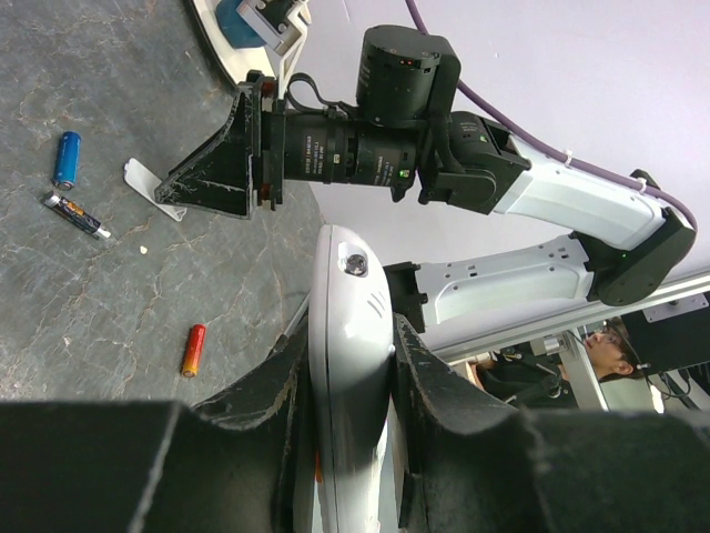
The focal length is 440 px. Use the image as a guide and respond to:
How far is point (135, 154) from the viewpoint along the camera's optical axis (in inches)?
13.92

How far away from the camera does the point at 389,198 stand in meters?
0.80

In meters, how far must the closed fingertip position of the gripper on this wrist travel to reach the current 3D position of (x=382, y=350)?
0.05

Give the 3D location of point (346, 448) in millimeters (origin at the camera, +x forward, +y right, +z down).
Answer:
(97, -3, 40)

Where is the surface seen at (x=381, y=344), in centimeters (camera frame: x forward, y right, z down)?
(9.5, 0.4, 1.7)

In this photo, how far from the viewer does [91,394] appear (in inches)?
9.78

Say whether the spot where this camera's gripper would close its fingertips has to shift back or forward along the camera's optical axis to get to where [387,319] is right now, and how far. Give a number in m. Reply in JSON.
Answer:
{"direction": "back", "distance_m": 0.050}

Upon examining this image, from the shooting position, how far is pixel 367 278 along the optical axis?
0.325 ft

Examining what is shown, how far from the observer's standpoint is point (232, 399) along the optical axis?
79 millimetres

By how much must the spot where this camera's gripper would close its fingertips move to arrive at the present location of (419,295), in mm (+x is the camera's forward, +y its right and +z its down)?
(341, 67, 12)

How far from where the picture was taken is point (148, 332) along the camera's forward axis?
0.30m

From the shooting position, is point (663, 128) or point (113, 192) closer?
point (113, 192)

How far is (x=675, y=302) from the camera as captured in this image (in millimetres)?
904

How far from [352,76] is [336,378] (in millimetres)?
729

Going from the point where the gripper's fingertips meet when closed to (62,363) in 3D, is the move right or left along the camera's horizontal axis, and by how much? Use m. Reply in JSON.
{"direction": "left", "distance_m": 0.164}

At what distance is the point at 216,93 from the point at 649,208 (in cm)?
49.7

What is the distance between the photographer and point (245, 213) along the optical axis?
0.35 m

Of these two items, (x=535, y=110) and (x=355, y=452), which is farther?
(x=535, y=110)

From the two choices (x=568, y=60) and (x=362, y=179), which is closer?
(x=362, y=179)

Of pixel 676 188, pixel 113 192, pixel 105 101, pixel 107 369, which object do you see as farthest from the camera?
pixel 676 188

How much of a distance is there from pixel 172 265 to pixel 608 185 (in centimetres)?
39.4

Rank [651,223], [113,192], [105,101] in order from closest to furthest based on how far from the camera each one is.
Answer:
[113,192], [105,101], [651,223]

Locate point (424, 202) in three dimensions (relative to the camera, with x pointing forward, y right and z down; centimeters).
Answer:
(36.6, 5.2, -5.4)

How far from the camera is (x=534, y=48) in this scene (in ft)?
2.25

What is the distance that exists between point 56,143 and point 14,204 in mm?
60

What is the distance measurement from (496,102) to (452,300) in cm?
40.5

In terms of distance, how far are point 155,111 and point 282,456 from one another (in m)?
0.42
